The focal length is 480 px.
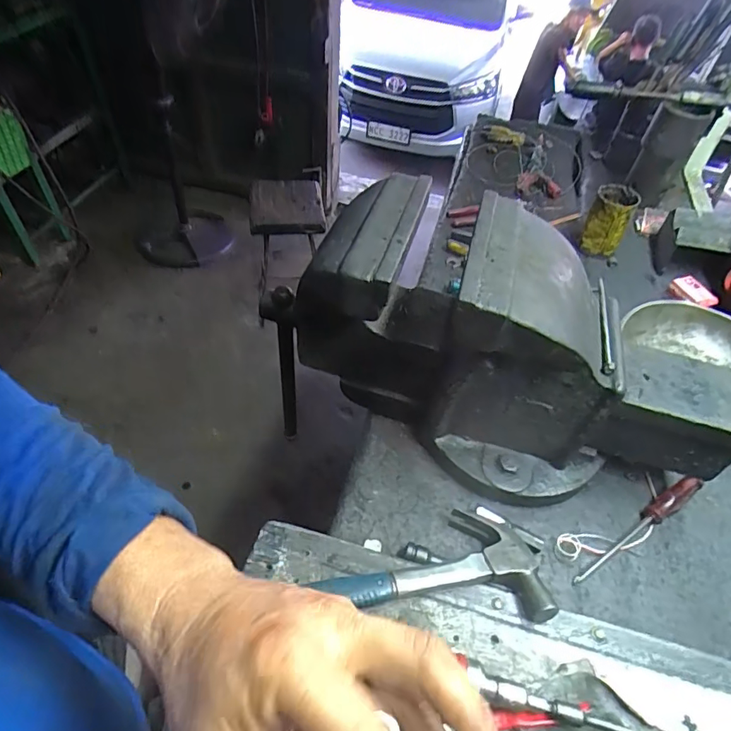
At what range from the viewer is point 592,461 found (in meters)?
0.601

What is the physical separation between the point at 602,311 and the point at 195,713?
523 millimetres

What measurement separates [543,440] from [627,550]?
165 millimetres

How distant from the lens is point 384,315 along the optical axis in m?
0.558

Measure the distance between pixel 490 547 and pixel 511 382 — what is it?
0.181 m

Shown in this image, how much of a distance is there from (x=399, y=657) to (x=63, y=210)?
2.140 metres

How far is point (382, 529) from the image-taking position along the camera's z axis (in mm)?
561

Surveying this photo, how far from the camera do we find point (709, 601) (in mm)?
546

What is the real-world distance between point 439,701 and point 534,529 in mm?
431

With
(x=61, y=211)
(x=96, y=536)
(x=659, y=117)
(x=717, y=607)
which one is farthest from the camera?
(x=61, y=211)

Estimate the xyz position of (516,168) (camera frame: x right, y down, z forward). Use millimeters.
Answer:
(372, -485, 1182)

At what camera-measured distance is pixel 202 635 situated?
209 mm

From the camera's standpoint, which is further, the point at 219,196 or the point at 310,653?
the point at 219,196

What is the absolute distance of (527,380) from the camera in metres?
0.503

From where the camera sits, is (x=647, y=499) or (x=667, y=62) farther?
(x=667, y=62)

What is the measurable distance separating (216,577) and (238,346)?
1.617m

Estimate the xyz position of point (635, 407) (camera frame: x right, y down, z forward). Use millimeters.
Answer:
(288, 45, 514)

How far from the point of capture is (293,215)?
1.703 m

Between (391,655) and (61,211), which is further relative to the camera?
(61,211)

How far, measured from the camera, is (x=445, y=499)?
0.588 meters

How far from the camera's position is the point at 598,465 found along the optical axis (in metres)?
0.602

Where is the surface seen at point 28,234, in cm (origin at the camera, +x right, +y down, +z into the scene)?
(-144.0, -56.0, 205.7)

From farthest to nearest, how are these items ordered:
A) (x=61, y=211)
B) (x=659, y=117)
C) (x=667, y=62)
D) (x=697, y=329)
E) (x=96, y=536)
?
1. (x=61, y=211)
2. (x=667, y=62)
3. (x=659, y=117)
4. (x=697, y=329)
5. (x=96, y=536)
